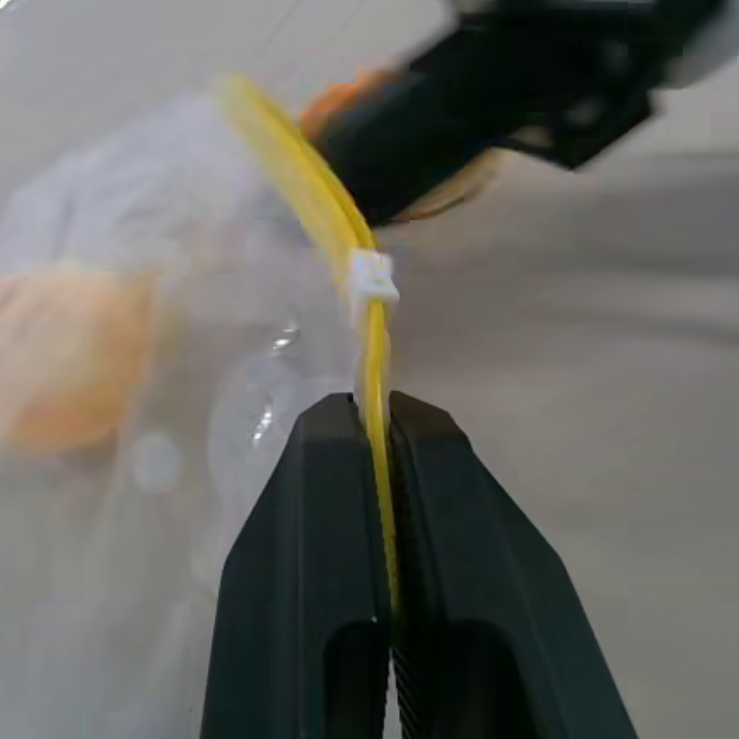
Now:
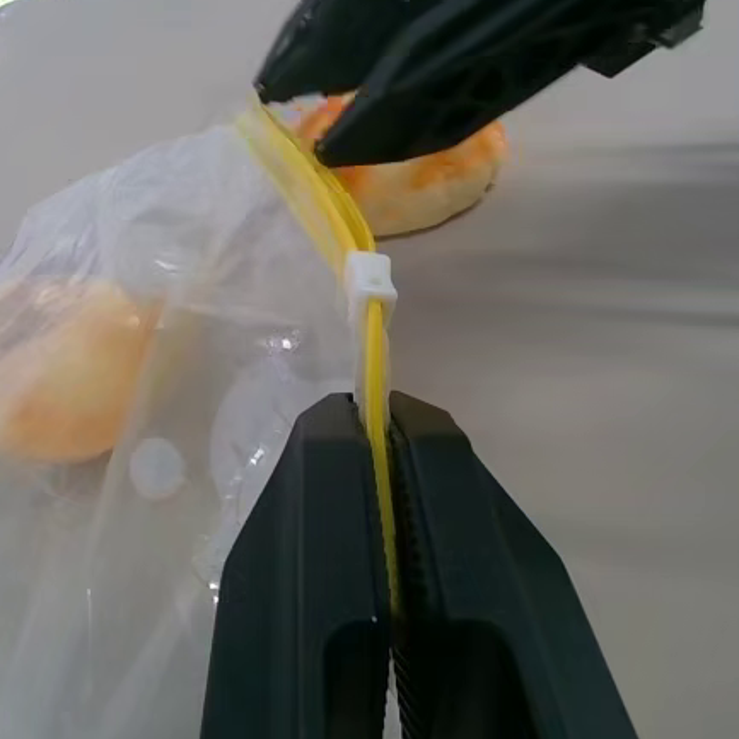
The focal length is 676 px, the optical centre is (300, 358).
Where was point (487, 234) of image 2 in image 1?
[481, 221]
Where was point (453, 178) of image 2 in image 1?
hidden
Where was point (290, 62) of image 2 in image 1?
moved
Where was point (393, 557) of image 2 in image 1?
on the gripper
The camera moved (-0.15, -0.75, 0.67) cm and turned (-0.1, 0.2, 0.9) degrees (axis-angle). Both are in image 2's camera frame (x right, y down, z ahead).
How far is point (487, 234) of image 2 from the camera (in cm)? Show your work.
Same point in image 1: (481, 221)
Lens distortion: small
Without the rotation = (481, 221) rotated by (0.1, -0.2, -0.9) degrees = (476, 217)
Shift in y = 217 − 234 = -17 px
Pixels from centre = 217 − 358 = -141 px
Depth = (focal length × move down − pixels from centre × move ahead) ÷ shift = (676 × (-0.75) − (-141) × 0.67) ÷ (-17) = (-507 − (-94.47)) ÷ (-17) = -412.53 ÷ (-17) = 24.3 cm
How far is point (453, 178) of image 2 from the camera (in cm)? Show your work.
Same point in image 1: hidden, so can't triangulate
Depth by eye ≈ 24.2 cm
